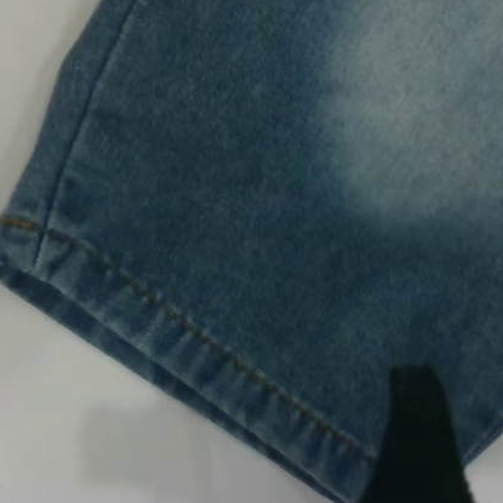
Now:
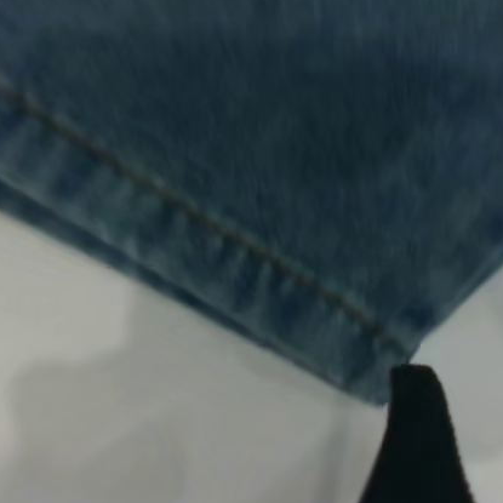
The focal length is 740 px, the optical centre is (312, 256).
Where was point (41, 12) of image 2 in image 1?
[200, 272]
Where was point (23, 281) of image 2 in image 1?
[170, 438]
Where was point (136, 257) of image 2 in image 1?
[243, 424]
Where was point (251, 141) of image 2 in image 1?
[321, 349]
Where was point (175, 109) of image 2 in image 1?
[274, 329]
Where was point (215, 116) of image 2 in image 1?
[299, 334]
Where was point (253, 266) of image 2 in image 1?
[319, 433]
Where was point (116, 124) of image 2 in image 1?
[238, 338]
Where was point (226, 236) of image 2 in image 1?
[302, 412]
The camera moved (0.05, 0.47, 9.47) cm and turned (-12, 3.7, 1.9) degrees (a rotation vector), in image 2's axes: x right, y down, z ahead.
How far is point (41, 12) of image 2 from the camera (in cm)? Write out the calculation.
In image 1: (200, 272)
Lens distortion: small
With the camera's turn undone = (200, 272) rotated by (12, -3.7, -1.9) degrees = (146, 119)
Parallax in y = 119 - 12 = 107 px
Pixels from centre = 119 - 256 = -137 px
Depth = (focal length × move down - pixels from centre × move ahead) / parallax = (740 × 0.47 - (-137) × 9.47) / 107 = (347.8 - (-1297.39)) / 107 = 1645.19 / 107 = 15.4 cm
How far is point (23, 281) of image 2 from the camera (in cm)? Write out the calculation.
In image 1: (170, 438)
Lens distortion: small
With the camera's turn undone = (170, 438) rotated by (12, -3.7, -1.9) degrees = (128, 286)
Parallax in x = 128 - 23 = 105 px
Pixels from centre = 128 - 312 = -184 px
Depth = (focal length × move right - pixels from centre × move ahead) / parallax = (740 × 0.05 - (-184) × 9.47) / 105 = (37 - (-1742.48)) / 105 = 1779.48 / 105 = 16.9 cm
